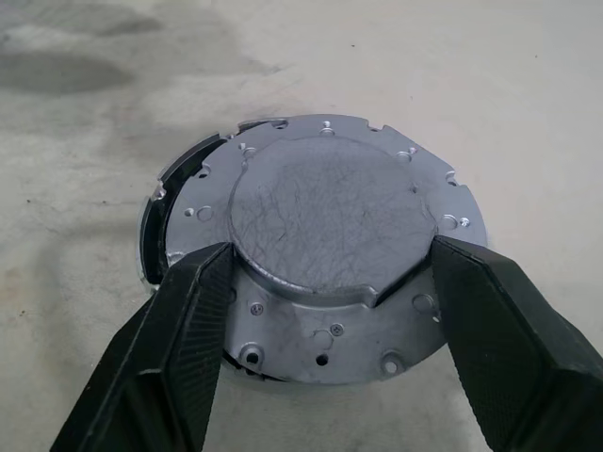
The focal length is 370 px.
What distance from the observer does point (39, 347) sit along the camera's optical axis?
11.3 cm

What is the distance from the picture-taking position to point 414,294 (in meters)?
0.10

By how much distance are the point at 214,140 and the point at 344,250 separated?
0.218 ft

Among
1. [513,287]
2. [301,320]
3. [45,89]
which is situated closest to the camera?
[513,287]

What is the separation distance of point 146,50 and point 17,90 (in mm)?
64

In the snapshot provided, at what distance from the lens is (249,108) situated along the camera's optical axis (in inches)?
7.04

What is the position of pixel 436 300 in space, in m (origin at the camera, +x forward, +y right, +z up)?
(0.097, 0.037, -0.020)

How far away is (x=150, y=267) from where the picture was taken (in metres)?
0.11

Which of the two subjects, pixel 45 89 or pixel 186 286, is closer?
pixel 186 286

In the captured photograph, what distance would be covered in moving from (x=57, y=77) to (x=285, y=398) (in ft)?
0.60

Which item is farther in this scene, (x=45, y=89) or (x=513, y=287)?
(x=45, y=89)

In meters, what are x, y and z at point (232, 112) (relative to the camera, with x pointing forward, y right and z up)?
(0.177, -0.030, 0.054)

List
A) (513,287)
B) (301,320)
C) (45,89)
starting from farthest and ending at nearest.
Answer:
(45,89), (301,320), (513,287)

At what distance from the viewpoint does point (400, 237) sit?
10.0 centimetres

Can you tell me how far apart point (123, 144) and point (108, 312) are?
0.08 metres

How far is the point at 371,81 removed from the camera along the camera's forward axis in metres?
0.19

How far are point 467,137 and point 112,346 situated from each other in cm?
16.9

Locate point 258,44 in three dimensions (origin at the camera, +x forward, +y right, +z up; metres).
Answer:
(0.207, -0.021, 0.101)

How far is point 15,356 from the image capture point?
0.363 ft

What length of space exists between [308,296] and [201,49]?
0.17 meters

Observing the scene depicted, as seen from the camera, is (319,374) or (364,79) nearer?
(319,374)

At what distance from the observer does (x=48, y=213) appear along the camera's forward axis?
0.456 ft

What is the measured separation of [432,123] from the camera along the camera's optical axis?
6.99 inches
